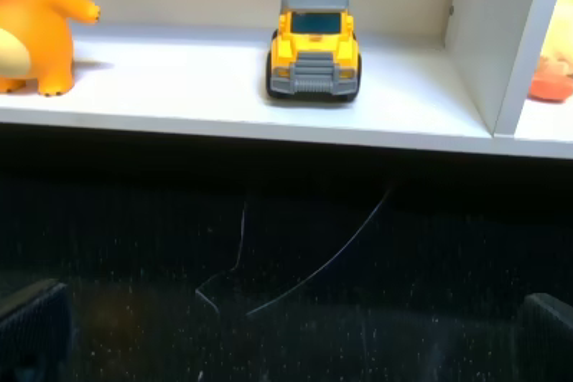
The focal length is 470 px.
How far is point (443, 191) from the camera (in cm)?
39.0
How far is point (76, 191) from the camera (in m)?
0.393
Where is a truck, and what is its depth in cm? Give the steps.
Position in the image: (315, 40)
Opposite edges: (273, 34), (356, 38)
Apparent size = √((356 - 273)² + (38 - 34)²) = 83 px
Physical size ≈ 5.3 cm
Distance from the camera = focal length × physical size / apparent size = 470 × 5.3 / 83 = 30.0 cm
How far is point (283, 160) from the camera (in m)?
0.428
